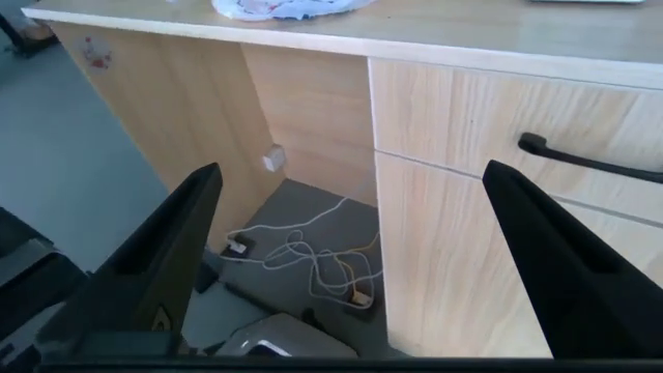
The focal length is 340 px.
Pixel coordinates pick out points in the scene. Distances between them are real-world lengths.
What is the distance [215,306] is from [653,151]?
1.314 m

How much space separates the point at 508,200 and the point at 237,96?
123.0 cm

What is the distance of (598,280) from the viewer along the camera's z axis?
2.91 inches

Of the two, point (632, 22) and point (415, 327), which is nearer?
point (632, 22)

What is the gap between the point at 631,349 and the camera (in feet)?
0.208

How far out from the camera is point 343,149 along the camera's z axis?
4.155 feet

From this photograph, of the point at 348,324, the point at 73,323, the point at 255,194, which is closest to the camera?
the point at 73,323

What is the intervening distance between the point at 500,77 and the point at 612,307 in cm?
27.3

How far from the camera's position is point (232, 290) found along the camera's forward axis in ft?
4.302

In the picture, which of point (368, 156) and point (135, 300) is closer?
point (135, 300)

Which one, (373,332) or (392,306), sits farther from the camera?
(373,332)

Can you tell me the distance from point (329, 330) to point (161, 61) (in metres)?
0.985

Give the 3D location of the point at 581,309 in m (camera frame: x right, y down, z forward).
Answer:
(0.057, 0.028, 0.076)

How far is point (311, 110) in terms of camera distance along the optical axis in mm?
1203

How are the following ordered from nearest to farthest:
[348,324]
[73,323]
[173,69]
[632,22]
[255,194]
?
[73,323]
[632,22]
[173,69]
[348,324]
[255,194]

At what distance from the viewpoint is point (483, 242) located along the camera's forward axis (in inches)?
18.67

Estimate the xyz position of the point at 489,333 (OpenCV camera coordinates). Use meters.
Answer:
(0.320, 0.293, 0.675)

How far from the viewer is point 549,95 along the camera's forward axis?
286 millimetres

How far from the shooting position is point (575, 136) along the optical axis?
0.299 meters

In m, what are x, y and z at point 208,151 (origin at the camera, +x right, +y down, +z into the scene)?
(-0.419, -0.119, 1.188)

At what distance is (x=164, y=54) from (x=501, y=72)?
0.949 meters

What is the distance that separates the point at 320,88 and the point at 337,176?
0.427 m

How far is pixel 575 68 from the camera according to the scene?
10.50 inches
